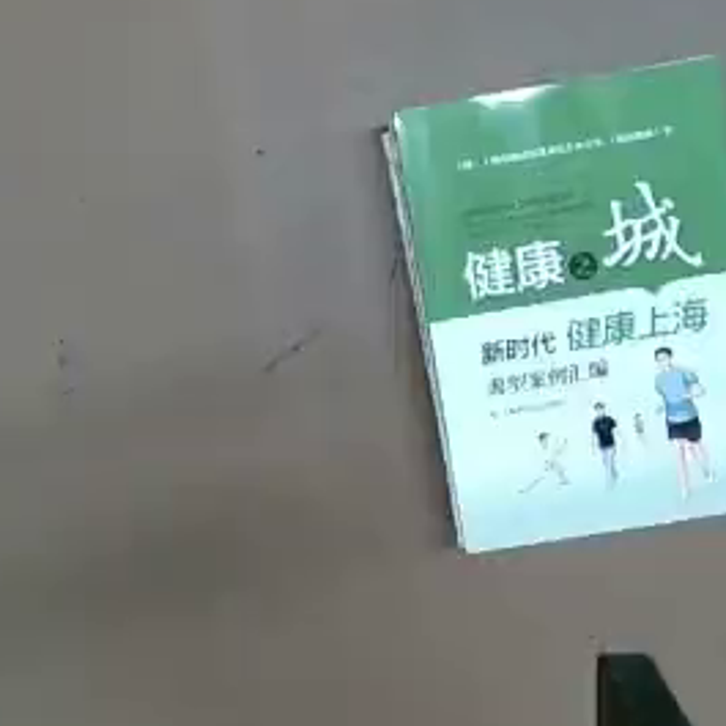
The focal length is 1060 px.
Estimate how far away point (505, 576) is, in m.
0.610
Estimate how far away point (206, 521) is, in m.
0.609
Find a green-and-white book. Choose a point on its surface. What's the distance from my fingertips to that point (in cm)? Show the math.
Where the fingertips would meet: at (293, 661), depth ≈ 15.6 cm
Green-and-white book: at (593, 299), depth ≈ 56.1 cm
Forward = object depth - fingertip depth = 56.1 - 15.6 = 40.5 cm
Right of the fingertips ≈ 13.6 cm
Down from the fingertips ≈ -4.9 cm
Total distance = √(forward² + right² + down²) = √(40.5² + 13.6² + (-4.9)²) = 43.0 cm
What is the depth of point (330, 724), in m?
0.614
